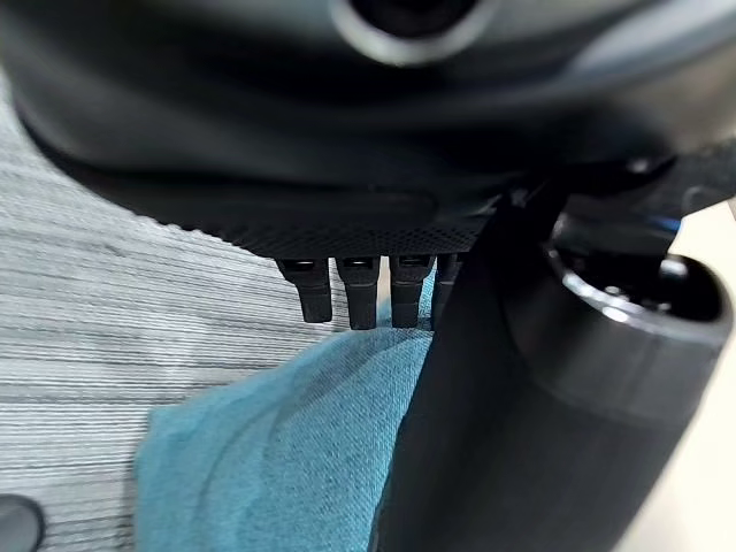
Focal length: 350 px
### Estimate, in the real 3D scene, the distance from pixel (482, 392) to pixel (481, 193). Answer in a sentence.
I'd say 1.4 inches.

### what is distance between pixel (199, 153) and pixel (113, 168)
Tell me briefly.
Looks like 0.7 inches.

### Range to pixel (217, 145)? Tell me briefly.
Looks like 2.2 inches.

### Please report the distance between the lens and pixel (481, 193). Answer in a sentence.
I'd estimate 2.5 inches.

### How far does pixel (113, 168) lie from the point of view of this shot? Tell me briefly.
Somewhere near 2.4 inches.

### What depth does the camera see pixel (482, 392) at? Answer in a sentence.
The camera is 2.5 inches from pixel (482, 392).

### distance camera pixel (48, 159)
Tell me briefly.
Close to 2.4 inches.

